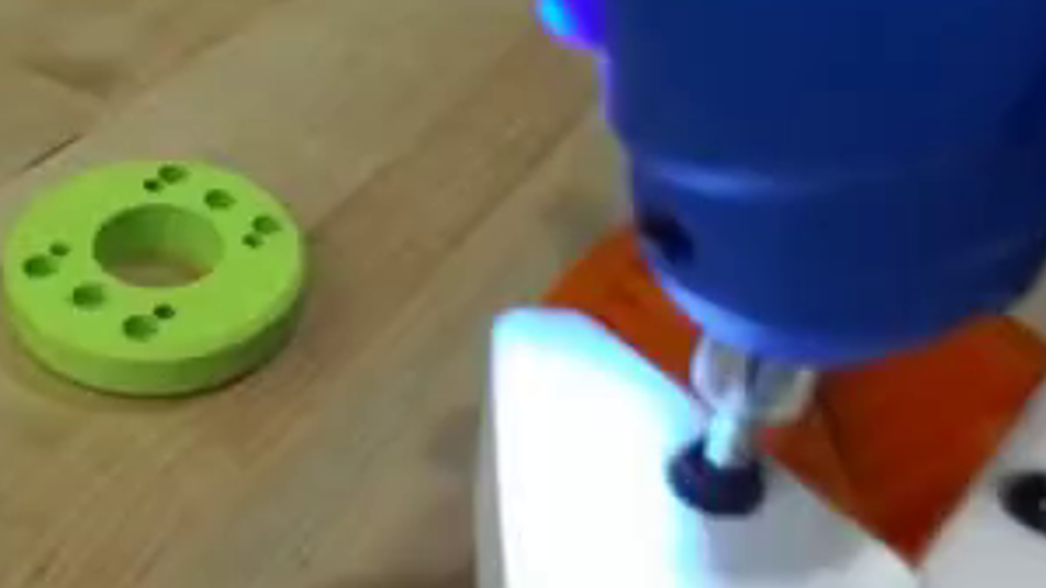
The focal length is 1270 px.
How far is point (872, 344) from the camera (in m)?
0.10
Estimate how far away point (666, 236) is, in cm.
11.4
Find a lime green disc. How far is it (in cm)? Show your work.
Position in the image: (152, 260)
Endpoints: (5, 278), (302, 278)
Apparent size = 302 - 5 = 297 px
Real size ≈ 8.5 cm
Depth = focal length × real size / apparent size = 1270 × 8.5 / 297 = 36.3 cm
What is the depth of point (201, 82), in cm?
48.6
